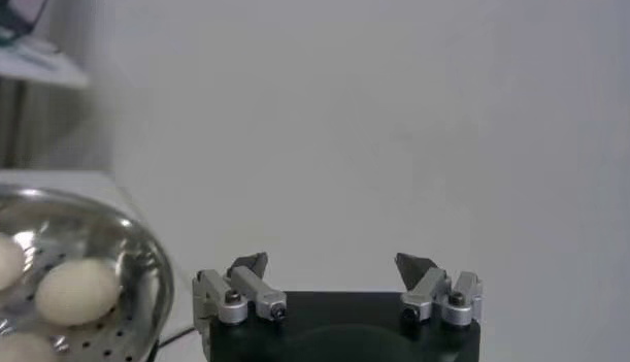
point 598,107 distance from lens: 11 in
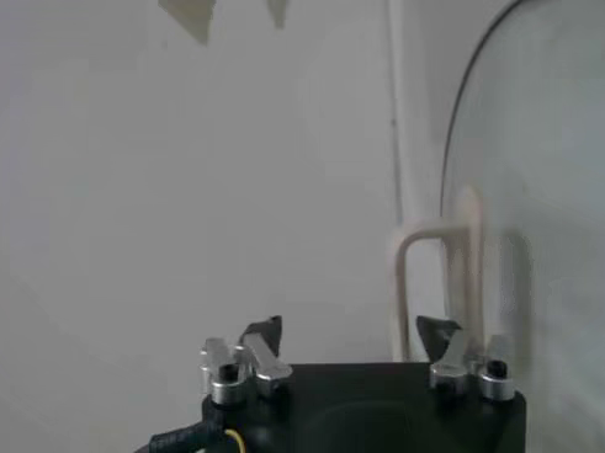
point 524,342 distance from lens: 8 in
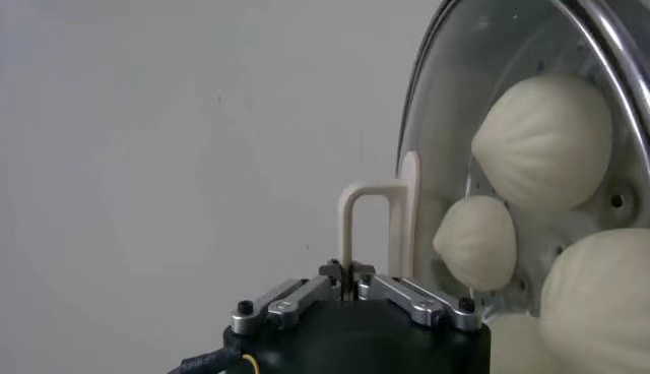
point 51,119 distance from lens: 20 in
